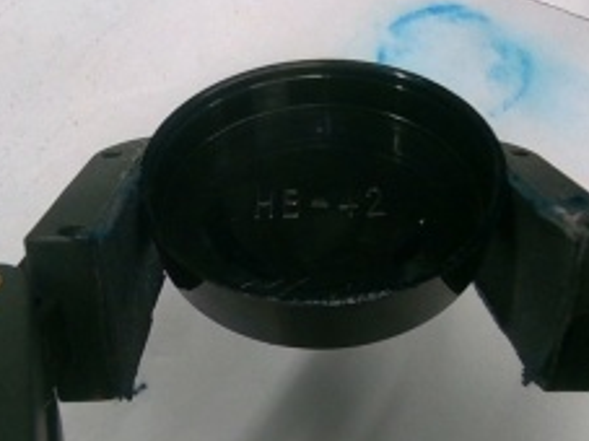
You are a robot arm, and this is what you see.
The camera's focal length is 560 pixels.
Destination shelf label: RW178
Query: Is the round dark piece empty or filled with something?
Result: It looks empty
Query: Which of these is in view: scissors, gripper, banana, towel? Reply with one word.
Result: Gripper
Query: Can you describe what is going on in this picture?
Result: Two dark jaws, one on each side, are holding a shiny black round piece with a raised rim. Beneath them is a pale surface with a smudgy blue ring on it.
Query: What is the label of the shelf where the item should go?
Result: The item should go to the shelf labelled RW178.
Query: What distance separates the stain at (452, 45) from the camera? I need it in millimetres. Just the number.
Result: 175
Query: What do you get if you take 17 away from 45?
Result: It's 28
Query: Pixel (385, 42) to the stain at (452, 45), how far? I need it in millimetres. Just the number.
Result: 21
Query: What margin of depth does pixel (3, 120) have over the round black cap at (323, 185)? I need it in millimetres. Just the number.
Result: 78
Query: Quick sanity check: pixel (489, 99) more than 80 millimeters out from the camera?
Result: yes
